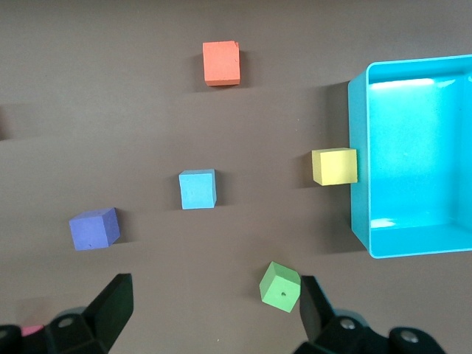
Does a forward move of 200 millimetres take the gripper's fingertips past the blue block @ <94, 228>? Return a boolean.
False
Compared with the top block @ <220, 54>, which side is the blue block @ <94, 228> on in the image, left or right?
Left.
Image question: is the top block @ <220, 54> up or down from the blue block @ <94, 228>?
Up.
